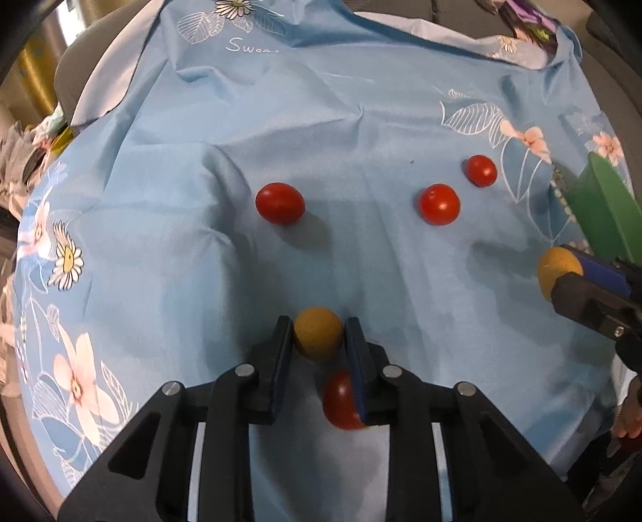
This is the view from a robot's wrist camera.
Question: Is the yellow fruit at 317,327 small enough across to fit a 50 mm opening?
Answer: yes

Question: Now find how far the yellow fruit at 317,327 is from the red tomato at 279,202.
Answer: 7.4 cm

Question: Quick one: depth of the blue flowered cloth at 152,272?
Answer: 12.0 cm

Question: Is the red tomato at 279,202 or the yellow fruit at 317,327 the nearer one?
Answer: the yellow fruit

